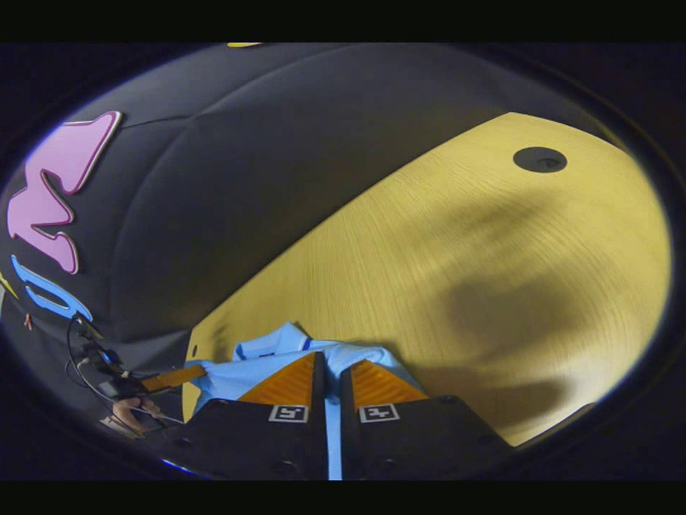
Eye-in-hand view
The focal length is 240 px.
Query: How far away does point <399, 225> sit from the point where this was shot? Tell me briefly.
Result: About 244 mm from the camera.
Query: How far away does point <256, 254> sit from the point where this was shot? Tell me briefly.
Result: Around 390 mm.
Query: How far into the scene is point <325, 229>, counting from the camera? Tell me briefly.
Result: About 360 mm from the camera.
